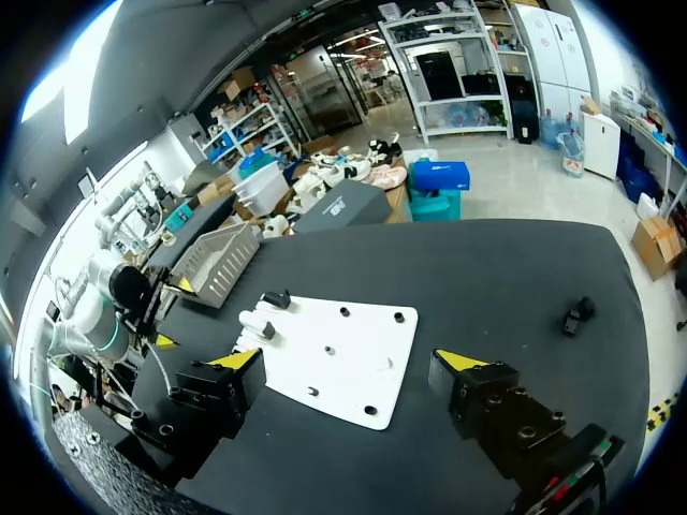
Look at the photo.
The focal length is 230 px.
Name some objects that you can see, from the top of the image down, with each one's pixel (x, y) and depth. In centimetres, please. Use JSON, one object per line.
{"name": "cardboard box", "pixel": [325, 142], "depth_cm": 265.2}
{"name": "blue box", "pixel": [427, 175], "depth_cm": 115.6}
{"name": "cardboard box", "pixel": [222, 186], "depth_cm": 205.5}
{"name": "dark gray box", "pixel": [350, 202], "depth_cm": 80.3}
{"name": "gray plastic basket", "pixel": [195, 263], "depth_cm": 69.6}
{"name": "small black plastic part", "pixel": [282, 300], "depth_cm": 35.6}
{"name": "white plastic board", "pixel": [347, 362], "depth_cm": 27.0}

